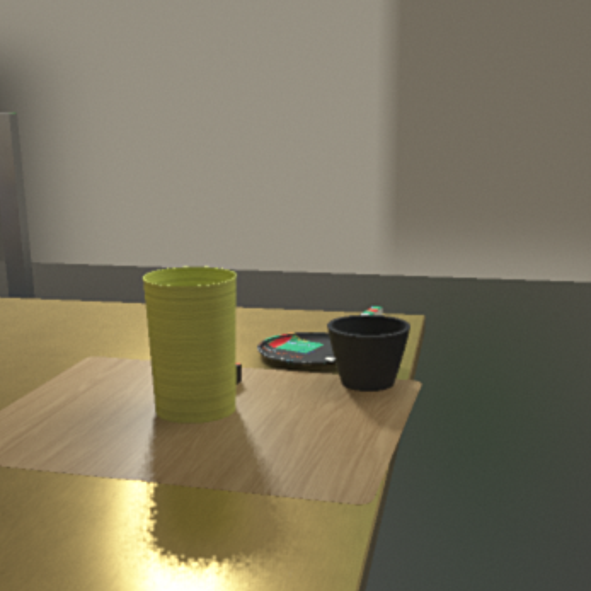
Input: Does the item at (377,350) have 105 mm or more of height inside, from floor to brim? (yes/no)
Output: no
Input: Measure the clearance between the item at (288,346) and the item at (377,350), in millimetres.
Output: 31
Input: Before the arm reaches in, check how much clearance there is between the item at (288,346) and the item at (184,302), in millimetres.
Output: 122
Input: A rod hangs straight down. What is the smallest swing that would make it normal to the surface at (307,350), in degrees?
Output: 0
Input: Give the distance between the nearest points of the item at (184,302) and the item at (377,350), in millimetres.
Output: 115
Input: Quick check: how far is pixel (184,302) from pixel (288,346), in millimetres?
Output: 315
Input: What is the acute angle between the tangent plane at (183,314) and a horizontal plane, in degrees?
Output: 88
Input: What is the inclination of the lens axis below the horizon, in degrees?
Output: 14
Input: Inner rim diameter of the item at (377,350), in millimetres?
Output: 86
